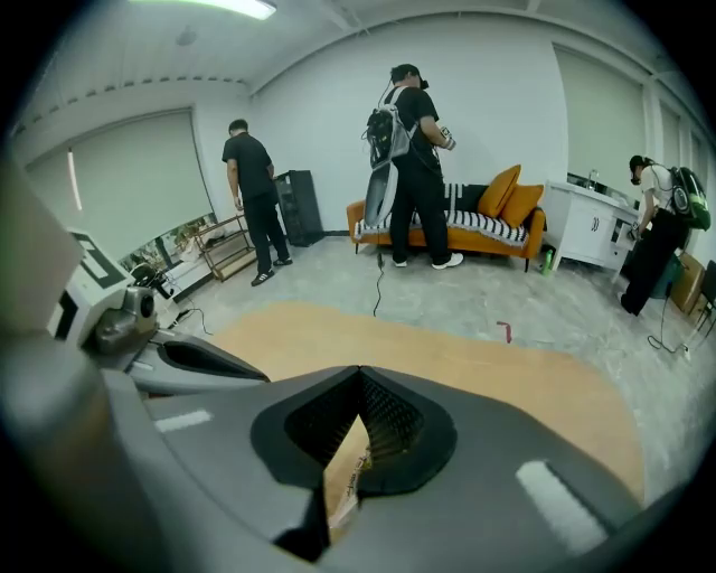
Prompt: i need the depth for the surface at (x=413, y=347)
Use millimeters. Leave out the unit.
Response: 297

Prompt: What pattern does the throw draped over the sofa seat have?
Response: It has black and white stripes.

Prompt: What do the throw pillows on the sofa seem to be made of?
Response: Soft fabric

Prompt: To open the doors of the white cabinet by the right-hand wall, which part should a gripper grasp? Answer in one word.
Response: Handles

